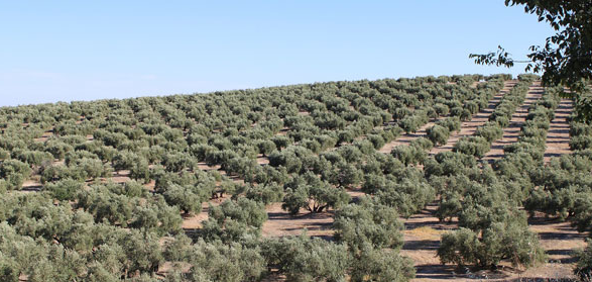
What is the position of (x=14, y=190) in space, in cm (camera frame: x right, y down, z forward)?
(-1889, 332, 3029)

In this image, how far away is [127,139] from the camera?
46.8 m

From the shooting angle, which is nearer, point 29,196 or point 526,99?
point 29,196

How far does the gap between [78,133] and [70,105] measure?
22.9m

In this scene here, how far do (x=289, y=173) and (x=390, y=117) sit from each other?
31.2m

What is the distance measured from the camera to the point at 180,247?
17244 millimetres

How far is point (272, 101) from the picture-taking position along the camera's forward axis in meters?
76.3

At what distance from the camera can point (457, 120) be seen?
5851cm

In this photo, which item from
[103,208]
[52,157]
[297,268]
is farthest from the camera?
[52,157]

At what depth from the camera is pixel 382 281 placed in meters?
15.0

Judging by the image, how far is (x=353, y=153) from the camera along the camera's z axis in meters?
40.5

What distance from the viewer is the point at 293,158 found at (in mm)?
38400

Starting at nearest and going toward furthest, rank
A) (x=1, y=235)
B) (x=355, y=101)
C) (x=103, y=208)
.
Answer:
(x=1, y=235) → (x=103, y=208) → (x=355, y=101)

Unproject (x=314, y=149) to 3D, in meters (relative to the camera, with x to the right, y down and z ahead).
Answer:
(1.80, 0.80, 45.31)

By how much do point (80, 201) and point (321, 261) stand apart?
54.2ft

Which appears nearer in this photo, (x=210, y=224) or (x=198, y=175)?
(x=210, y=224)

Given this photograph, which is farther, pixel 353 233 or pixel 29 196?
pixel 29 196

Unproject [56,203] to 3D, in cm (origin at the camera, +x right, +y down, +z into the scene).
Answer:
(-1401, 366, 2648)

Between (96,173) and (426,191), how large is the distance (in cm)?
2346

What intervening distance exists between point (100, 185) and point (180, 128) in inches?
1189

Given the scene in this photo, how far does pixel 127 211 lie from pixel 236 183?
36.3 feet

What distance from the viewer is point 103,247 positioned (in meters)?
15.7

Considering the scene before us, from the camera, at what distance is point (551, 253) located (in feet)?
65.5
